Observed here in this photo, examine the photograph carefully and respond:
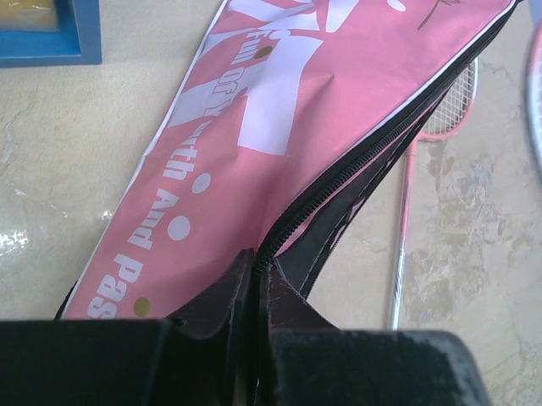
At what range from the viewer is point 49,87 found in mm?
210

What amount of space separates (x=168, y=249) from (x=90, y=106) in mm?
132

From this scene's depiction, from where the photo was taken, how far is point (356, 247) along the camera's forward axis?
1.017ft

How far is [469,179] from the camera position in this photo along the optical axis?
395mm

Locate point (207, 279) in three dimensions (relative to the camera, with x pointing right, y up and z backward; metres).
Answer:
(-0.030, -0.032, -0.142)

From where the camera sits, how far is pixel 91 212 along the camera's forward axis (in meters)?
0.215

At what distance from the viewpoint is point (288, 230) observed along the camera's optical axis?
0.123 m

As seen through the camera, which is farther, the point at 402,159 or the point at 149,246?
the point at 402,159

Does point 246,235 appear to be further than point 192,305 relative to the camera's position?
Yes

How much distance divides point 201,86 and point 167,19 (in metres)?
0.074

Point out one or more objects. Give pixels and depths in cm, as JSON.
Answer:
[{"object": "pink bag", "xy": [254, 127], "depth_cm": 15.6}]

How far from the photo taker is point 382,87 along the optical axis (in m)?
0.154

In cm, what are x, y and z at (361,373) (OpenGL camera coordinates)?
(0.8, -1.6, -3.1)

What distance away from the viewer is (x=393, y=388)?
3.0 cm

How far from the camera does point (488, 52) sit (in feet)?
1.425

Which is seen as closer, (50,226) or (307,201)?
(307,201)

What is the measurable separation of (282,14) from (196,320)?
212 mm

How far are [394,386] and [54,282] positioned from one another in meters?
0.230
